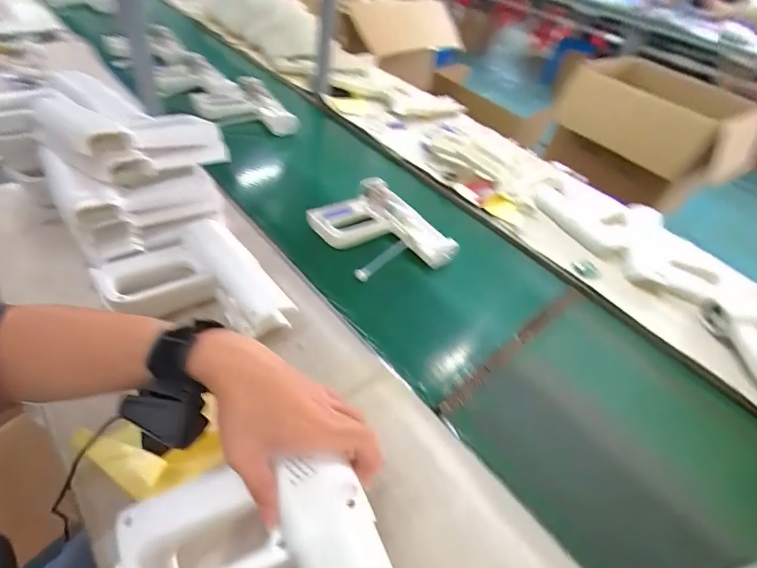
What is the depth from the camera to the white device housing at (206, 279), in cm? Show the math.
Edge pixels: (88, 268), (297, 308)
Physical span across the view ≈ 27.7 cm
Span in pixels = √((297 - 88)² + (308 - 268)²) = 213 px
Focal length ≈ 400 px
Distance from the camera = focal length × physical span / span in pixels = 400 × 27.7 / 213 = 52.0 cm
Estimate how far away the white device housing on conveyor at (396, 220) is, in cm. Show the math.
Edge pixels: (306, 211), (459, 248)
Physical span across the view ≈ 28.2 cm
Span in pixels = √((459 - 306)² + (248 - 211)²) = 157 px
Distance from the camera = focal length × physical span / span in pixels = 400 × 28.2 / 157 = 71.8 cm
